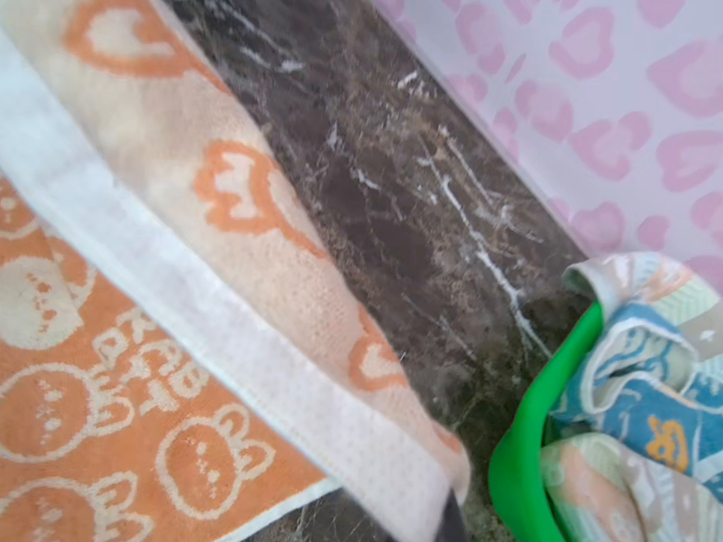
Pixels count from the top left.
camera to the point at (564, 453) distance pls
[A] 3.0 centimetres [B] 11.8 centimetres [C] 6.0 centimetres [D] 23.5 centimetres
[D]
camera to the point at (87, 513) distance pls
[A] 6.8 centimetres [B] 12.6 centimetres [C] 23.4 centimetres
[C]
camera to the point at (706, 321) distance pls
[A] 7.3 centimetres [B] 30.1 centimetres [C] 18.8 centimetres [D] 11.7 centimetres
[B]
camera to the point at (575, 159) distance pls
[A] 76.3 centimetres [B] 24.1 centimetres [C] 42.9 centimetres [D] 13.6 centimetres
[C]
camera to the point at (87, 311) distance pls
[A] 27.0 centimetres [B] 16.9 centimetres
[A]
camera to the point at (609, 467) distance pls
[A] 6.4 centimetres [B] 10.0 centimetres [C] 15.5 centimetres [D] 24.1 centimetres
[D]
